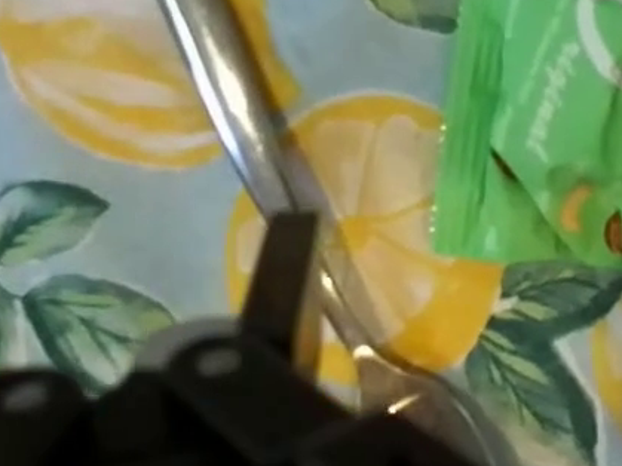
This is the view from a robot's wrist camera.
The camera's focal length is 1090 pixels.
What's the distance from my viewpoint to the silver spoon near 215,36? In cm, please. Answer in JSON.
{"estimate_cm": 27.9}
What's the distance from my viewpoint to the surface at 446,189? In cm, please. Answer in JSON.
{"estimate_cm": 26.8}
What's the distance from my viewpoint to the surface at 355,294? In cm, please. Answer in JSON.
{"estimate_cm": 28.8}
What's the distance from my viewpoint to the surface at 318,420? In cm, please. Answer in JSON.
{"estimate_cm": 10.3}
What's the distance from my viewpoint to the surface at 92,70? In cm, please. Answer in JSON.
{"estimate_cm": 29.6}
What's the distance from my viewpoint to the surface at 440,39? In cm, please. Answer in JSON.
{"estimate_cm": 26.7}
